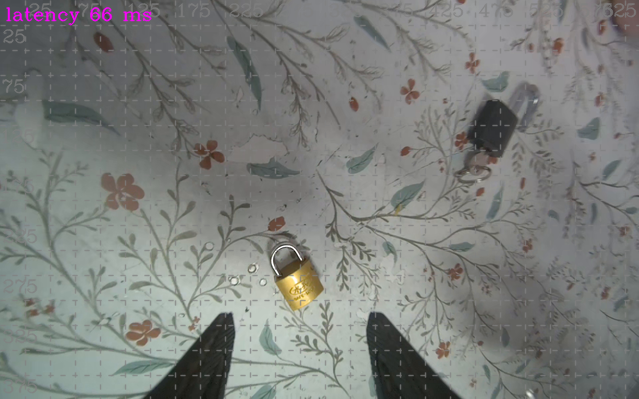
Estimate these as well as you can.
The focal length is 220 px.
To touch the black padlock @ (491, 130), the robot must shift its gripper 0.139 m right, 0.057 m up and 0.100 m forward.
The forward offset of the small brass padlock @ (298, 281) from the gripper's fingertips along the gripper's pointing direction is 0.041 m.
